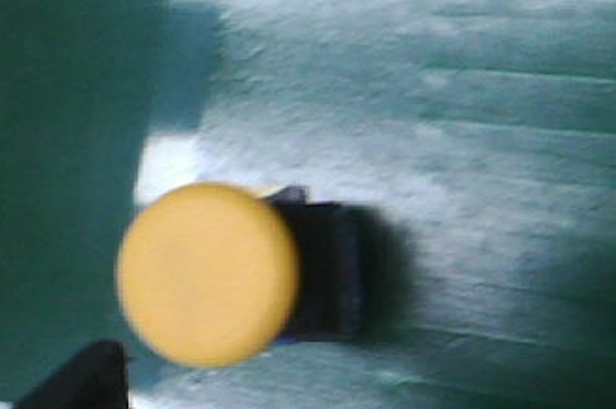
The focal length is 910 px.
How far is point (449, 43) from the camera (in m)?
0.26
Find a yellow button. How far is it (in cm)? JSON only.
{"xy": [207, 257], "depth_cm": 18.1}
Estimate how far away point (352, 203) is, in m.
0.26
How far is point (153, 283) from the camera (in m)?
0.18
